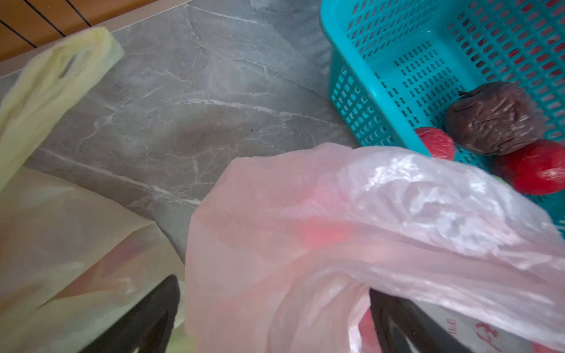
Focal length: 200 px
Should an alarm that triggers when the wrinkled red fruit at (x=438, y=142) is right of the gripper in the camera view stay silent?
no
Which way should I slide the picture under the crop box to centre the wrinkled red fruit at (x=438, y=142), left or right?
left
To drag the teal basket at (x=415, y=50) toward the middle of the image, which side of it do you hold, right or left?
left
